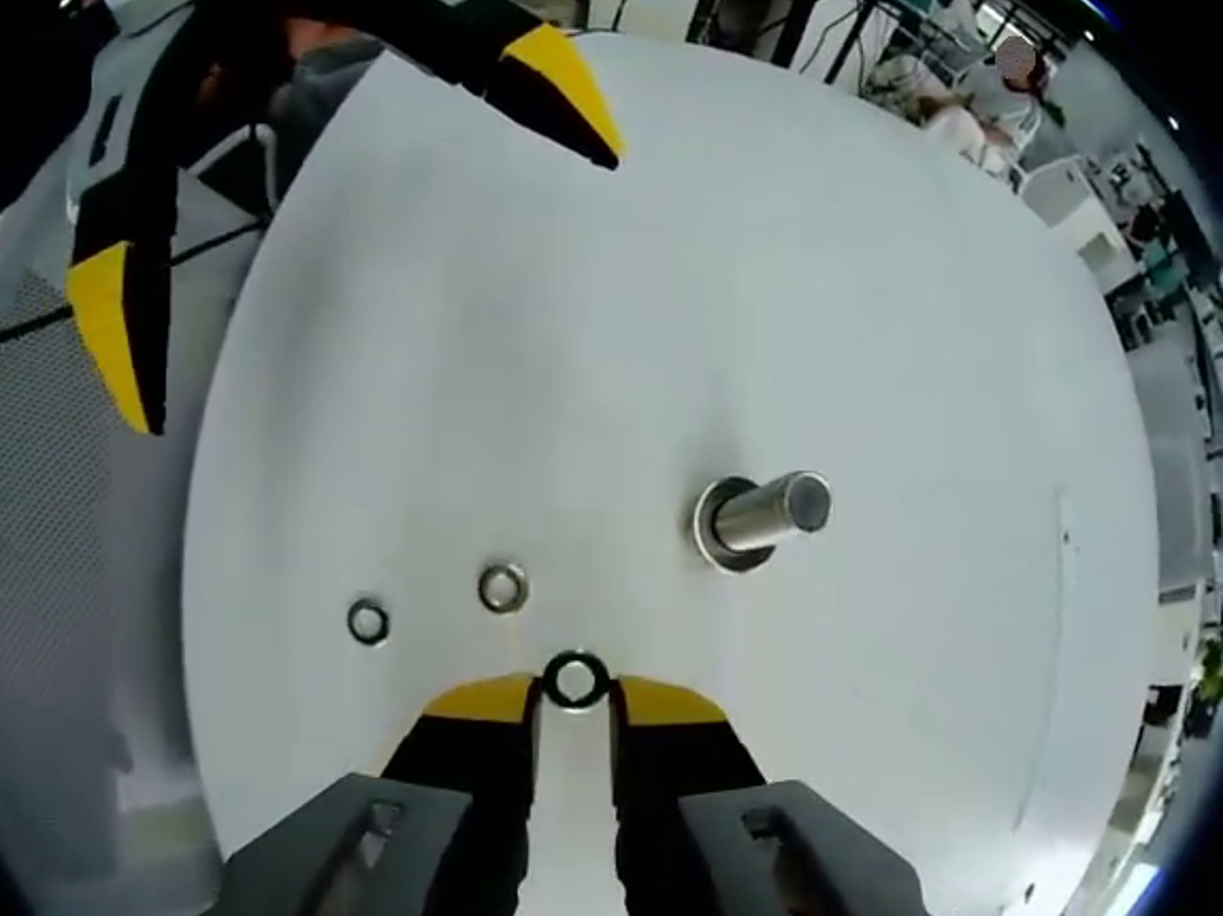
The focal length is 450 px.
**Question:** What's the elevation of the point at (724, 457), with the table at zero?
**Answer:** 0.00 meters.

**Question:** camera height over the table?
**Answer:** 0.17 meters.

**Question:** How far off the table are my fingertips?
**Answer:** 0.04 meters.

